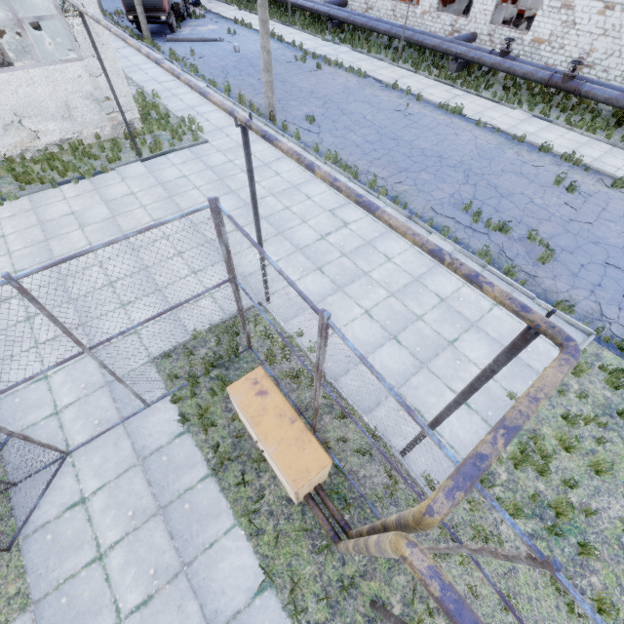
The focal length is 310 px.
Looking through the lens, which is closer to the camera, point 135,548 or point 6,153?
point 135,548

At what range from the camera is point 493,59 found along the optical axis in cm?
1828

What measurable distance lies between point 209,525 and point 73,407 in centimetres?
384

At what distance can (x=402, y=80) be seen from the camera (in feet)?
63.0

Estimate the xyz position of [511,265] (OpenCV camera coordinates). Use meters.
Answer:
(5.77, -1.34, 9.03)

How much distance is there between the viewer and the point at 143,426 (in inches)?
251

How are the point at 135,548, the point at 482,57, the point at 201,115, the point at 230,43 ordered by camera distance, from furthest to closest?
1. the point at 230,43
2. the point at 482,57
3. the point at 201,115
4. the point at 135,548

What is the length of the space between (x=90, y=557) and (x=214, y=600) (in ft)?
7.18

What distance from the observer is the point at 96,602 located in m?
4.78

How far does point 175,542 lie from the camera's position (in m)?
5.25

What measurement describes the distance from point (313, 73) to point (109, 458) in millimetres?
22706

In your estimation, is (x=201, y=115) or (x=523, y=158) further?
(x=201, y=115)

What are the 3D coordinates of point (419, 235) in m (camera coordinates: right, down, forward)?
(1.09, -0.77, 3.14)

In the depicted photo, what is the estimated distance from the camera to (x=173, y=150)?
13.1 metres

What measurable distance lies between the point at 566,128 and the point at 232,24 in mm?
27014

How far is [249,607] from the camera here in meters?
4.79

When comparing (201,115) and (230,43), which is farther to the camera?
(230,43)

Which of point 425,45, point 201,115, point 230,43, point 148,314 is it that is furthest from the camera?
point 230,43

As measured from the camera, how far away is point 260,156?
13125 mm

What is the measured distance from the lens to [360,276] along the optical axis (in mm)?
9078

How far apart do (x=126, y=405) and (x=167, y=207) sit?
23.3 feet

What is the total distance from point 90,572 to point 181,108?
18.4m

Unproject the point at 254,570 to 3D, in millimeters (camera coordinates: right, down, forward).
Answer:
(-923, 4191, 5051)
